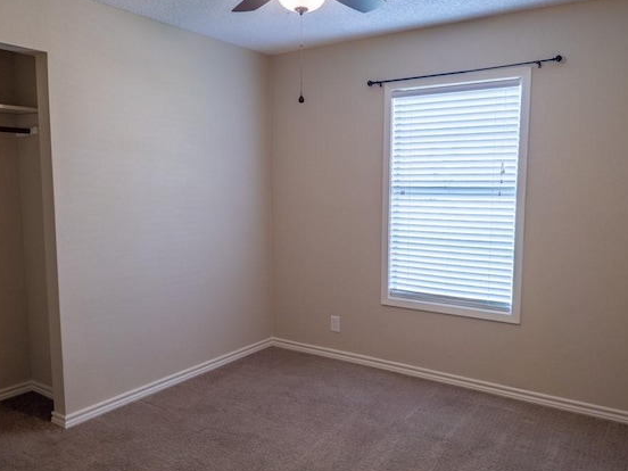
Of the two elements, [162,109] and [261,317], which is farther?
[261,317]

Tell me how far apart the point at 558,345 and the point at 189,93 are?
9.59ft

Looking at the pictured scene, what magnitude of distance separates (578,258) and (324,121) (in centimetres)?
202

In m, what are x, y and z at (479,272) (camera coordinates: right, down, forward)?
(1.10, 0.25, 3.49)

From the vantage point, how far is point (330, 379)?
370 centimetres

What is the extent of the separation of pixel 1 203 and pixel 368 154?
2.50 m

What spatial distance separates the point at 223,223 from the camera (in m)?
3.94

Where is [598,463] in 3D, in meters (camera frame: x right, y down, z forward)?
(1.42, 1.14, 2.62)

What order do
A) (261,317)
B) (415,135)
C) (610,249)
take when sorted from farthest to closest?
(261,317)
(415,135)
(610,249)

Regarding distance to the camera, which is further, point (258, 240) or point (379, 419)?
point (258, 240)

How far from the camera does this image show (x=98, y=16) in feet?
9.83

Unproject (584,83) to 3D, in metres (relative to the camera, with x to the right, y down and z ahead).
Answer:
(1.56, -0.88, 3.07)

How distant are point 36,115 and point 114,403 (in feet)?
6.02

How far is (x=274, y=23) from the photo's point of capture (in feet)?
11.1

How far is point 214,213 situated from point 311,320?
3.94 feet

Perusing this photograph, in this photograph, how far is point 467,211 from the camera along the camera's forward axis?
11.5 ft

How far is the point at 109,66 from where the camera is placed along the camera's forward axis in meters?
3.08

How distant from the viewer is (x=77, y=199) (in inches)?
115

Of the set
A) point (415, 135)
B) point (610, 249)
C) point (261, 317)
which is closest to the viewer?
point (610, 249)

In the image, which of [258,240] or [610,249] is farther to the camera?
[258,240]

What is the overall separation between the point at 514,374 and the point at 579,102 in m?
1.73

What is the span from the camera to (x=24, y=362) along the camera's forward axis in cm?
344

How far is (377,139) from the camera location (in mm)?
3805
